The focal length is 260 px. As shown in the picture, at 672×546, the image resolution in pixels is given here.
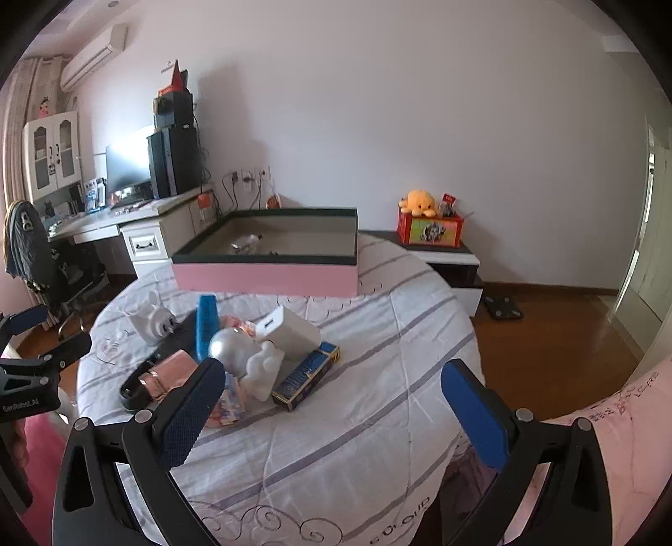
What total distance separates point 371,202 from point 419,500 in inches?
55.50

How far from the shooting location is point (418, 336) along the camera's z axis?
0.268 meters

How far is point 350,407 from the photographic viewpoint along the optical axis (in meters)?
0.198

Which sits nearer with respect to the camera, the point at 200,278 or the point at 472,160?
the point at 200,278

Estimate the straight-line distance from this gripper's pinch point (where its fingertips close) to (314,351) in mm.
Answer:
115

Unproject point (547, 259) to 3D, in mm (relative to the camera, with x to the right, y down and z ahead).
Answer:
(1630, -212, 1431)

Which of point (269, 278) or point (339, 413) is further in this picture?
point (269, 278)

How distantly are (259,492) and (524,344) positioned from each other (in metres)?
1.558

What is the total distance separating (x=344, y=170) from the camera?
1301mm

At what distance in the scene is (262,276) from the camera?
33.7cm

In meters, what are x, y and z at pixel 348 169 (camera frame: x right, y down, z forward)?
(0.095, -0.637, 1.297)

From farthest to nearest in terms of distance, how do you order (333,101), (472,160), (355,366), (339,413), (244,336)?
(472,160)
(333,101)
(355,366)
(244,336)
(339,413)

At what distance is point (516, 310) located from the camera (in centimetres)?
138.3

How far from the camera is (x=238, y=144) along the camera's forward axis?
124.1 cm

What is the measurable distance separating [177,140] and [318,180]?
2.657 feet

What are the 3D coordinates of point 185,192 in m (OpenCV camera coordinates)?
(-0.767, -0.503, 1.147)

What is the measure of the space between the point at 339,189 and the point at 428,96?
2.462ft

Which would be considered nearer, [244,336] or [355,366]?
[244,336]

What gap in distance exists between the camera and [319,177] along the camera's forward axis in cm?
133.0

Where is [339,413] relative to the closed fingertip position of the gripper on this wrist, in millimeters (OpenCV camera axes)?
(6, 65, 64)

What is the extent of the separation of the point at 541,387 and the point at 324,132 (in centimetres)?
172.9

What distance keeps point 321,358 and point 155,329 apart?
0.621ft

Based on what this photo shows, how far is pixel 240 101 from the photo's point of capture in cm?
110.7

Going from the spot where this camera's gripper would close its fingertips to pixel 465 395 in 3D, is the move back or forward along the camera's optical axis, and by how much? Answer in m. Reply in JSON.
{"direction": "back", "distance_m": 0.047}

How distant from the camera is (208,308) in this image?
26.1 cm

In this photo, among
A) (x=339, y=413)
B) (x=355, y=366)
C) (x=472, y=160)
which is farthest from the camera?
(x=472, y=160)

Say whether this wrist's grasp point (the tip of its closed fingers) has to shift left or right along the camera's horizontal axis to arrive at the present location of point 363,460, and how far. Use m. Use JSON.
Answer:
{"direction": "right", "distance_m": 0.022}
